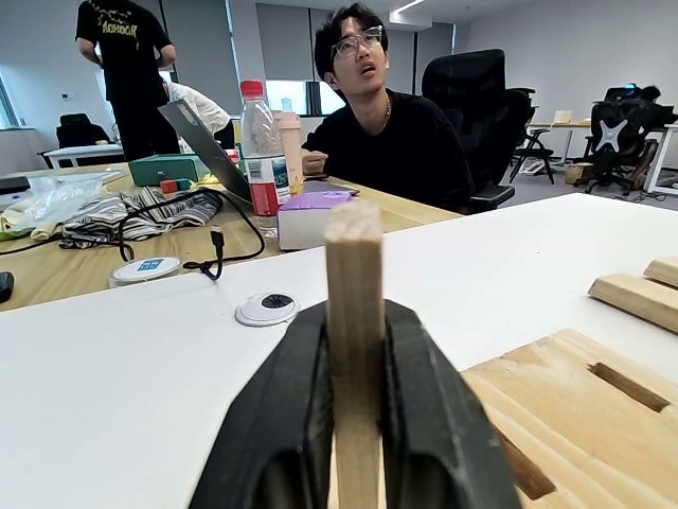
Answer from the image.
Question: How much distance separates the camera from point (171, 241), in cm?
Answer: approx. 43.8cm

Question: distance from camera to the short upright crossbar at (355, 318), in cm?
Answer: approx. 6.9cm

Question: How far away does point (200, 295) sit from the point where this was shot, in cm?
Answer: approx. 27.1cm

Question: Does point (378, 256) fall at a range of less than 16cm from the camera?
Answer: yes

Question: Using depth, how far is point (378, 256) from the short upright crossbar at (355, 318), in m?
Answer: approx. 0.015m

